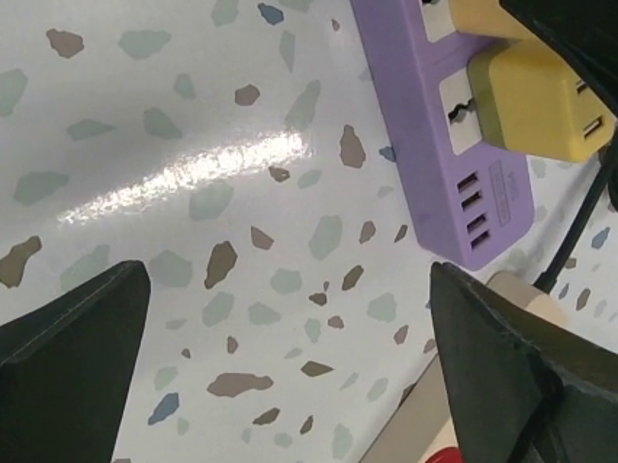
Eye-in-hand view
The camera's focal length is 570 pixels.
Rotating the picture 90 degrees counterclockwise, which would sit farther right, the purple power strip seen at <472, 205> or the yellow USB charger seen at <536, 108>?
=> the purple power strip
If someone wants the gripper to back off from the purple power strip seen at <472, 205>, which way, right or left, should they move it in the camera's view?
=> left
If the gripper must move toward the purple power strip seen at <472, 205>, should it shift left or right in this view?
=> right
